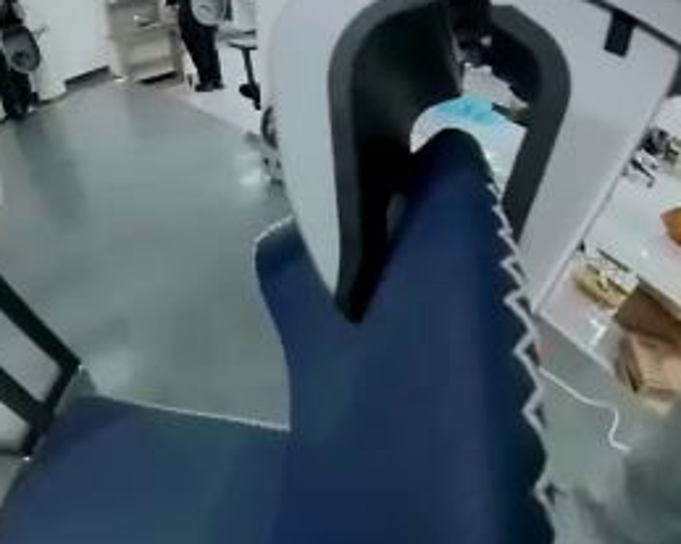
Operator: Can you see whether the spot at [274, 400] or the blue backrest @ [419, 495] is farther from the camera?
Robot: The spot at [274, 400].
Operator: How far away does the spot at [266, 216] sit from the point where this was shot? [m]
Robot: About 1.67 m.
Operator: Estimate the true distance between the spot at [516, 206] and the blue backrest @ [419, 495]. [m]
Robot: About 0.07 m.
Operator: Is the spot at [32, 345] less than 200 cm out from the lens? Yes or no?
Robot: Yes.
